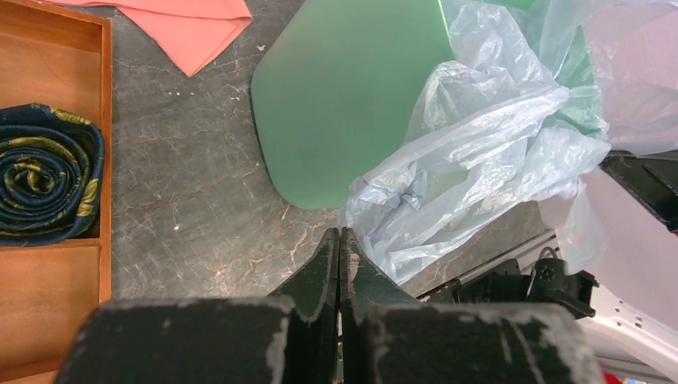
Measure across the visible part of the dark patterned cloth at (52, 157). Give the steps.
Actual size ≈ 8.5 cm
Edges: (52, 108), (52, 242)
Size in pixels = 242 − 108 = 134 px
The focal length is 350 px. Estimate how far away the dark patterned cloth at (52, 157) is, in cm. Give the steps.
Depth = focal length × actual size ÷ size in pixels = 350 × 8.5 ÷ 134 = 22.2 cm
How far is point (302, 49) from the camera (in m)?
0.267
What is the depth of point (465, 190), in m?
0.153
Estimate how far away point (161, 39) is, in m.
0.333
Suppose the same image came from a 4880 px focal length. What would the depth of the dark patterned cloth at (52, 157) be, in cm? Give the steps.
Depth = focal length × actual size ÷ size in pixels = 4880 × 8.5 ÷ 134 = 309.6 cm
